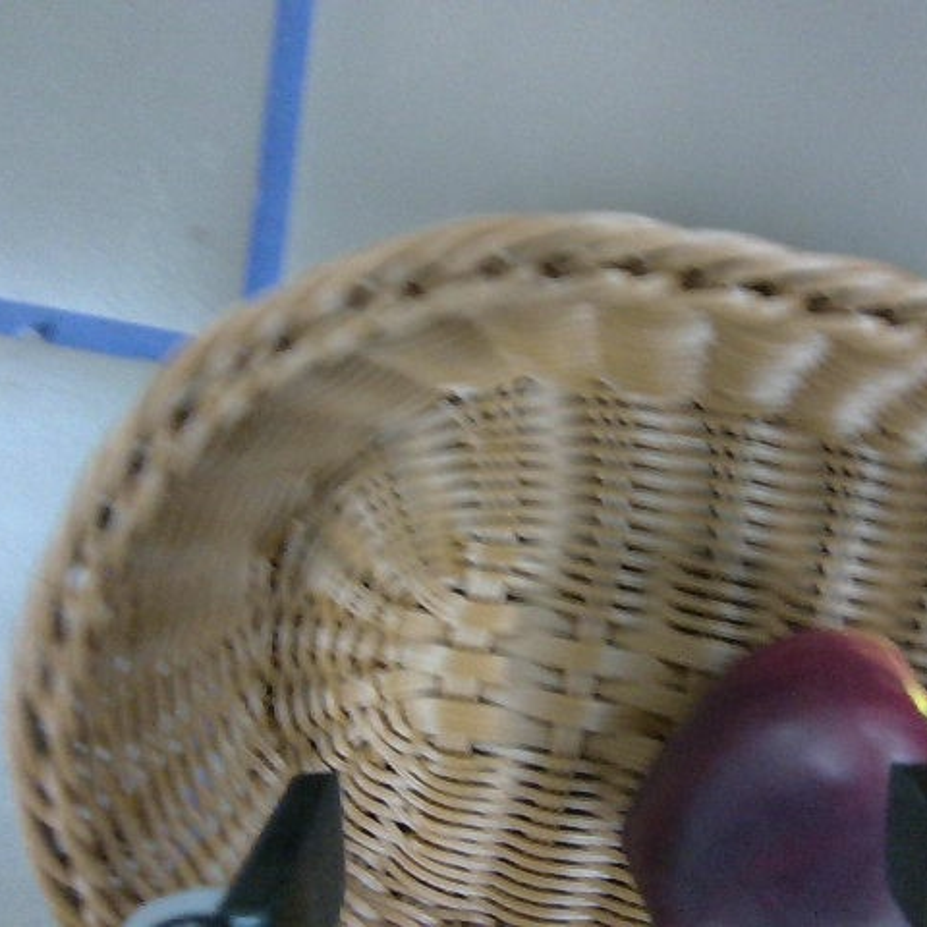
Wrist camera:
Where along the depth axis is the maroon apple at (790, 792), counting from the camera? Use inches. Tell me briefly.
Estimated at 7.8 inches.
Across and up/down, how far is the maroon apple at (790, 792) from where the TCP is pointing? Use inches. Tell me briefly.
Needs 1.7 inches right and 0.7 inches down to point at the maroon apple at (790, 792).
